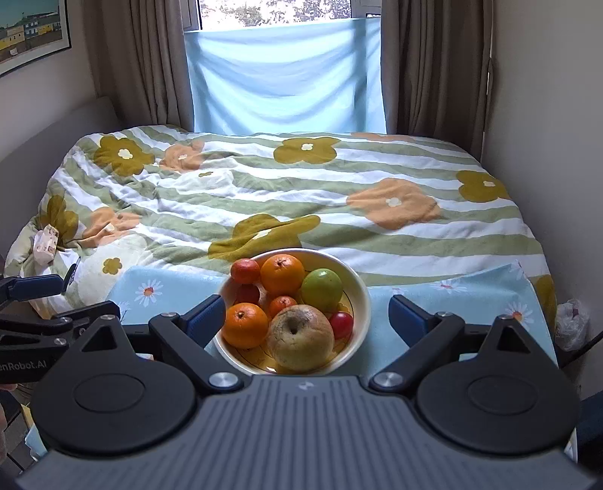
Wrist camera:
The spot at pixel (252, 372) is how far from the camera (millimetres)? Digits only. 267
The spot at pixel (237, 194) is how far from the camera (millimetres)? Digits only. 949
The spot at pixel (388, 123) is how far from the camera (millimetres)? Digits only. 1387
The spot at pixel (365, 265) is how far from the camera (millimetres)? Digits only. 660
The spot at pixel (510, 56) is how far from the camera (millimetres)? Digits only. 775
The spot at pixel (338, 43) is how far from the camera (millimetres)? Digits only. 1228
